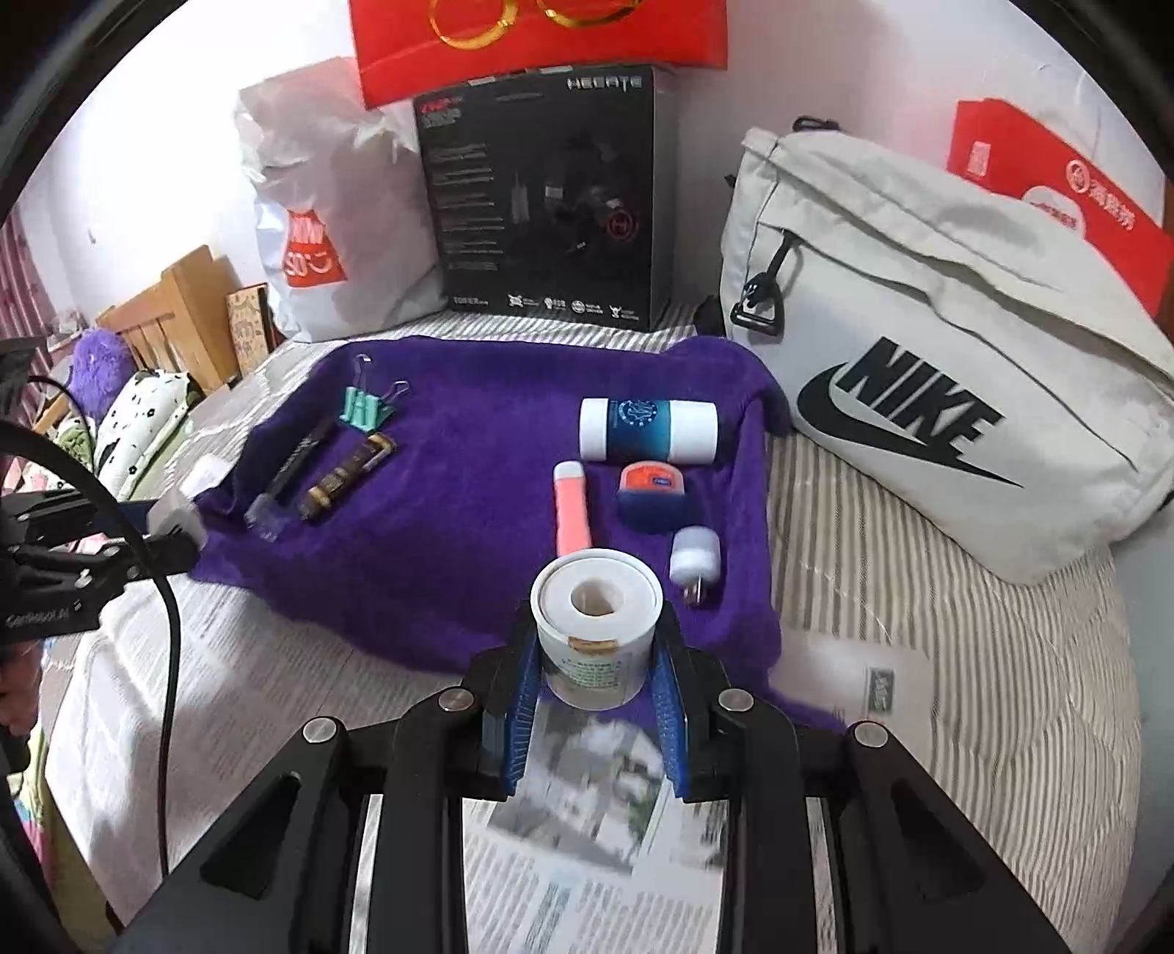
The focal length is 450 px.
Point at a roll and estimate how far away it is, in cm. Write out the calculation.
Position in the image: (596, 604)
Endpoints: (532, 615), (652, 642)
Size in pixels = √((652 − 532)² + (642 − 615)²) = 123 px
Real size ≈ 2.7 cm
Distance = focal length × real size / size in pixels = 450 × 2.7 / 123 = 9.9 cm
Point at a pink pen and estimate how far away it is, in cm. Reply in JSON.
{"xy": [572, 534], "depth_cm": 21.7}
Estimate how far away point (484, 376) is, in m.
0.310
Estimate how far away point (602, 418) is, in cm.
24.1
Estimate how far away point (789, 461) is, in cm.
26.7
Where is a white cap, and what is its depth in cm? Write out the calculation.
Position in the image: (695, 419)
Endpoints: (692, 464), (694, 402)
Size in pixels = √((694 − 692)² + (464 − 402)²) = 62 px
Real size ≈ 3.4 cm
Distance = focal length × real size / size in pixels = 450 × 3.4 / 62 = 24.7 cm
